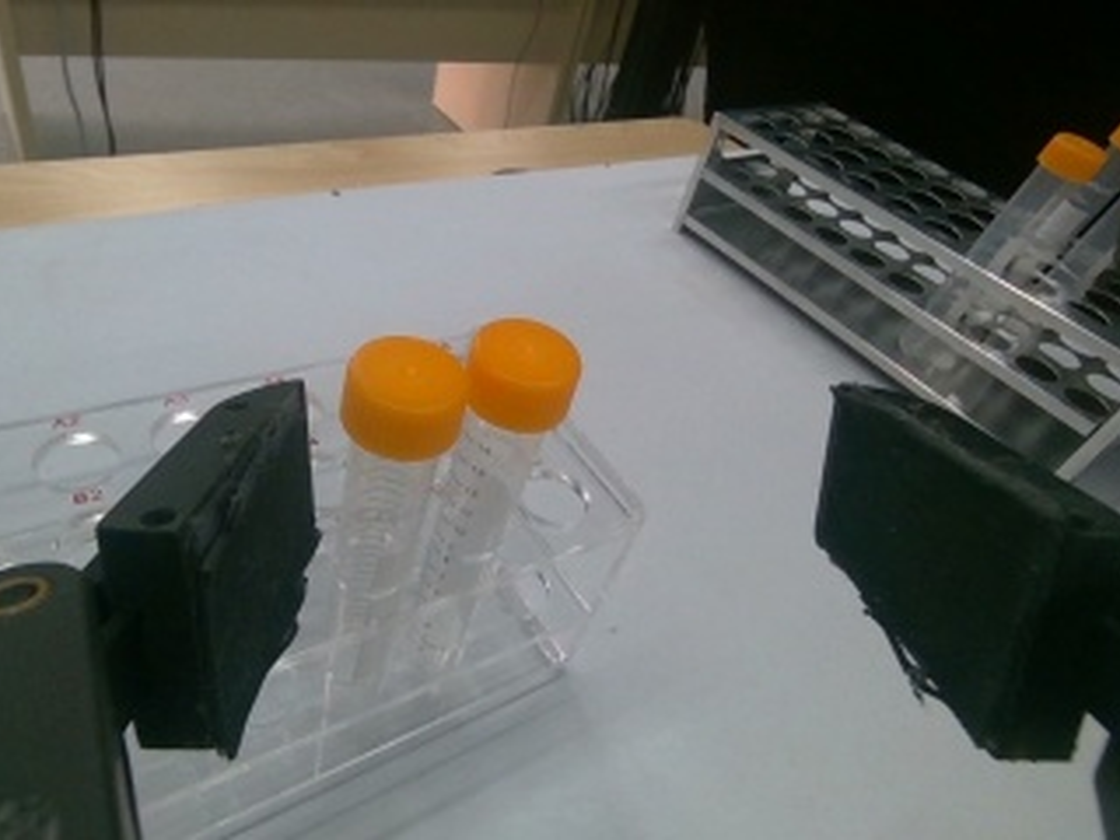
(1) Camera-to-orange cap at pixel column 404, row 393 range (cm)?
Solution: around 12.4 cm
(2) Is the orange cap at pixel column 404, row 393 small enough across to fit a 4 cm opening? Write 1 for yes and 0 for no.
Solution: 1
